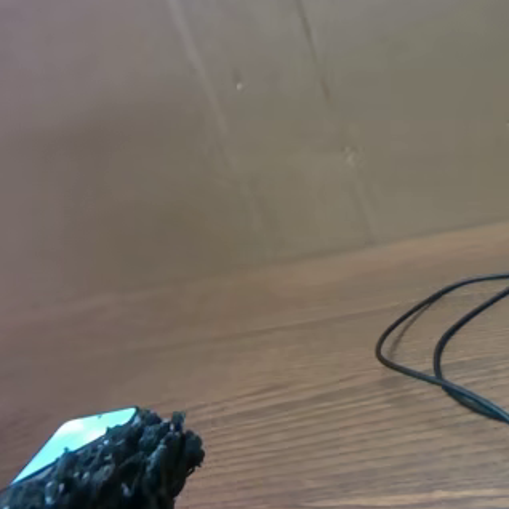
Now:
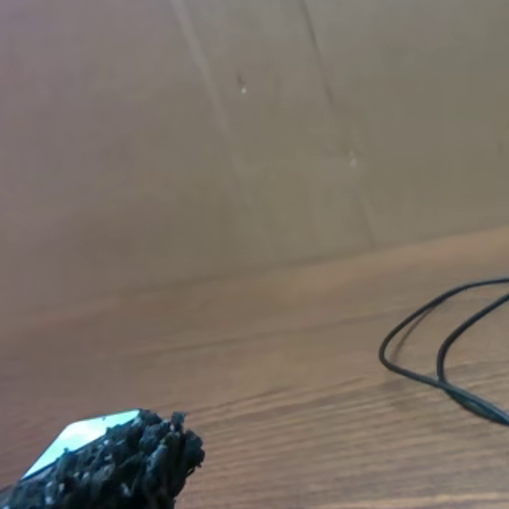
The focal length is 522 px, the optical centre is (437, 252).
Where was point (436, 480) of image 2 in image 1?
[433, 477]
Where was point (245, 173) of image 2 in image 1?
[241, 170]
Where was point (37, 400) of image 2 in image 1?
[33, 399]
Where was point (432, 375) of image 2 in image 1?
[429, 372]
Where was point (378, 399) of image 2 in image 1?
[375, 395]
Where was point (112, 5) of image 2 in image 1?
[106, 1]
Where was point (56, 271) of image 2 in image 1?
[52, 269]
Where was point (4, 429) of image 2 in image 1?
[0, 428]
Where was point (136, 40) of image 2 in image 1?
[130, 36]
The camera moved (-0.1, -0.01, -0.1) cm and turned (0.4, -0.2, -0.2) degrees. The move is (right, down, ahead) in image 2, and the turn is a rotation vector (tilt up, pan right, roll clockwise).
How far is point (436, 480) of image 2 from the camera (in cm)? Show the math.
In image 1: (433, 477)
Lens distortion: small
Corrected for the turn = (433, 477) rotated by (-0.4, 0.2, 0.2) degrees = (434, 481)
Disparity in x = 434 − 436 = -2 px, too small to triangulate
Depth ≈ 31.7 cm
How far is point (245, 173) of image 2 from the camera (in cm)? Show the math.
In image 1: (241, 170)
Lens distortion: small
Corrected for the turn = (241, 170) rotated by (-0.4, 0.2, 0.2) degrees = (244, 173)
Disparity in x = 244 − 245 = -1 px, too small to triangulate
Depth ≈ 63.9 cm
